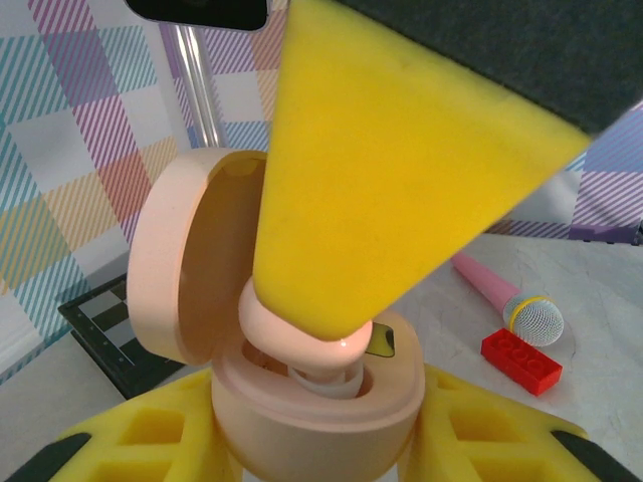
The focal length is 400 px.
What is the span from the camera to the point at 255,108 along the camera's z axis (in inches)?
28.97

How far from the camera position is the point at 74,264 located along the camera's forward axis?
55.0 centimetres

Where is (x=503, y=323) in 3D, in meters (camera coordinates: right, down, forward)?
(0.210, 0.091, 0.438)

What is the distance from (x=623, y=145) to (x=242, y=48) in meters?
0.61

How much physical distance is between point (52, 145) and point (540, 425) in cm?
60.6

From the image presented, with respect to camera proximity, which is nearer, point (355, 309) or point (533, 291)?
point (355, 309)

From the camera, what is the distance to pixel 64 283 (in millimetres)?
537

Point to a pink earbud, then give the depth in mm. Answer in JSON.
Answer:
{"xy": [301, 336], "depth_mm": 59}

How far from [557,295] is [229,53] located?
640mm

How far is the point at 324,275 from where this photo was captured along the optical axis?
0.05 metres

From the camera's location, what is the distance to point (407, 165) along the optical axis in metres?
0.04

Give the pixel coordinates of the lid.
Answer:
(181, 271)

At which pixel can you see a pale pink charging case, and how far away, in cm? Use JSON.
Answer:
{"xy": [322, 402], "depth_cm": 5.9}

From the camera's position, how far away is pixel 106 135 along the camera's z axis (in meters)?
0.58

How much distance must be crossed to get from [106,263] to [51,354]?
159 millimetres

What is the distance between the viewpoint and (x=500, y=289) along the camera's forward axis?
0.44 metres

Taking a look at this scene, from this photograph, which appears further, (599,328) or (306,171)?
(599,328)

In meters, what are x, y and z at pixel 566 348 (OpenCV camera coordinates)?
(0.255, 0.109, 0.398)

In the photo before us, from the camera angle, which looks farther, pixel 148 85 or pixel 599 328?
pixel 148 85

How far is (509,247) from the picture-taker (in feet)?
1.87
